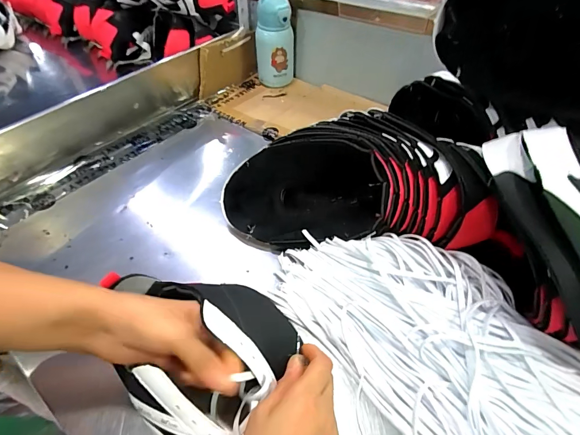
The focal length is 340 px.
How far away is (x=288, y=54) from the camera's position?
0.74m

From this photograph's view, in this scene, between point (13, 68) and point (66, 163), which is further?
point (13, 68)

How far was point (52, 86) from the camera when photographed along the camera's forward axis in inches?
43.93

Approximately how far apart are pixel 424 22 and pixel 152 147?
0.55 meters

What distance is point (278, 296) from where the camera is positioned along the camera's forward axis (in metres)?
0.41

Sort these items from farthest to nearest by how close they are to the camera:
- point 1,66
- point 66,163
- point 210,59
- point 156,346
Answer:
point 1,66
point 210,59
point 66,163
point 156,346

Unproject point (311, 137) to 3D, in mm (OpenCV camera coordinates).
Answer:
(30, -109, 466)

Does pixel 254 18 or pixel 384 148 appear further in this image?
pixel 254 18

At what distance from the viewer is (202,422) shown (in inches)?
11.03

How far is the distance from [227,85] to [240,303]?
0.60 meters

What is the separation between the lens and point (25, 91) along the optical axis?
1102 millimetres

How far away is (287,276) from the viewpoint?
0.43 m

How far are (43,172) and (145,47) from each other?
1.609 ft

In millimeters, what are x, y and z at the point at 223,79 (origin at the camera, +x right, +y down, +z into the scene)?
(-155, -323, 791)

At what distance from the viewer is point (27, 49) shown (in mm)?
1089

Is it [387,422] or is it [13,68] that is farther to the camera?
[13,68]

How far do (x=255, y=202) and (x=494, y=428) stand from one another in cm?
37.2

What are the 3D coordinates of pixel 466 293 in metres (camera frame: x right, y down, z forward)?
(0.191, 0.082, 0.366)

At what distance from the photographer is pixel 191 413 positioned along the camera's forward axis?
28.0 centimetres

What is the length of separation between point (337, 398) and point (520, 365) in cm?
17.7

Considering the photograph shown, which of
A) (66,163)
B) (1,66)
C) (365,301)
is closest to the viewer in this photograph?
(365,301)

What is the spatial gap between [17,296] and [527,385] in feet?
1.45

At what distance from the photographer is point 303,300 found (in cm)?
40.8
